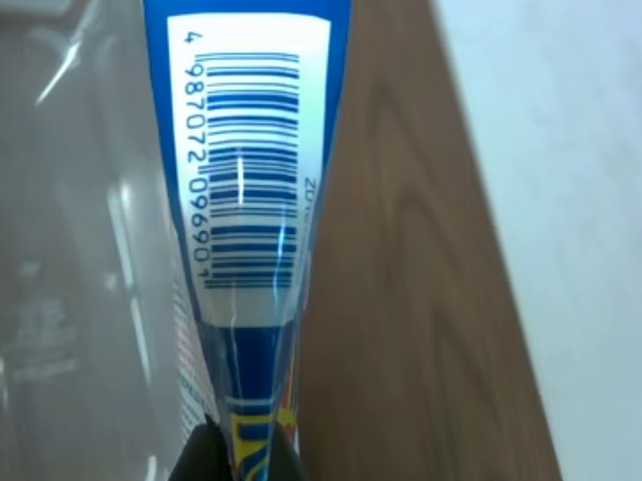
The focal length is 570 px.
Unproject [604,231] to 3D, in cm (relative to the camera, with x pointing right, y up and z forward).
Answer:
(21.2, 0.6, 46.8)

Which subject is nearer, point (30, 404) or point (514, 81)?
point (30, 404)

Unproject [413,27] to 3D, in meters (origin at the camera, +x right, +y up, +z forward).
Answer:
(0.082, 0.194, 0.544)

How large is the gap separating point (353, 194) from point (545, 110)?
0.568 feet

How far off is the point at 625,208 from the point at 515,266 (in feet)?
0.33

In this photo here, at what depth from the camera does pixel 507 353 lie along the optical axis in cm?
52.3

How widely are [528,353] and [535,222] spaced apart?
0.388 feet

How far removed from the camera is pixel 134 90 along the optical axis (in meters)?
0.36

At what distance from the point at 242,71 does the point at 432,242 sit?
44.0 centimetres

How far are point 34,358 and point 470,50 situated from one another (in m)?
0.45

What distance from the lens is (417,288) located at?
1.555ft

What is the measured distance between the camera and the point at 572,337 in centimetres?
49.7

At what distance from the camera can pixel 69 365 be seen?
29.7cm

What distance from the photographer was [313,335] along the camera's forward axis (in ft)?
1.32

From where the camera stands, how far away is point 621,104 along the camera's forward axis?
1.472ft

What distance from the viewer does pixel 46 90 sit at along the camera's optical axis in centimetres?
32.3

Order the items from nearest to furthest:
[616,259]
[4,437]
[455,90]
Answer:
[4,437] < [616,259] < [455,90]

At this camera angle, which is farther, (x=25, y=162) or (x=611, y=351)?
(x=611, y=351)

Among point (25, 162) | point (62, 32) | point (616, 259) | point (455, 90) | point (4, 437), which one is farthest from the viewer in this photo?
point (455, 90)

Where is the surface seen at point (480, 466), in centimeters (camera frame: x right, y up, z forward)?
(12.6, -18.2, 47.5)

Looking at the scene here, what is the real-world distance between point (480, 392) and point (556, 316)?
0.294ft

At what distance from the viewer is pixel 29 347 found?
28.6 centimetres
